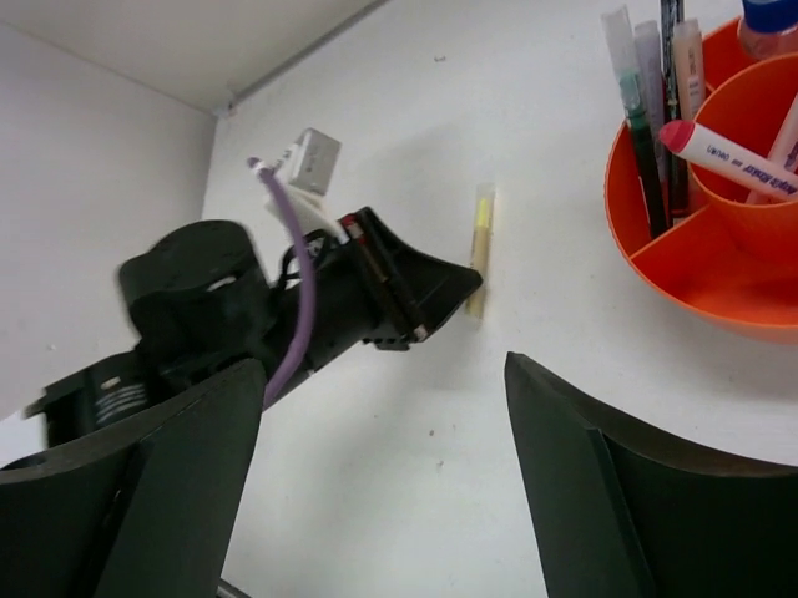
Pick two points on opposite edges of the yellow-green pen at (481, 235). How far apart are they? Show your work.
Real span ≈ 11.5 cm
Edges: (474, 315), (487, 183)
Span in pixels = √((487 - 474)² + (315 - 183)²) = 133 px
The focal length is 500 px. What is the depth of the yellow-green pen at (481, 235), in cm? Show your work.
Depth = focal length · real span / span in pixels = 500 · 11.5 / 133 = 43.2 cm
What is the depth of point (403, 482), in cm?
43.2
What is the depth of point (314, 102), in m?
0.65
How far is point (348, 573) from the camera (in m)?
0.46
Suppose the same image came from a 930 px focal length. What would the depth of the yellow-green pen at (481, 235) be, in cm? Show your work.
Depth = focal length · real span / span in pixels = 930 · 11.5 / 133 = 80.4 cm
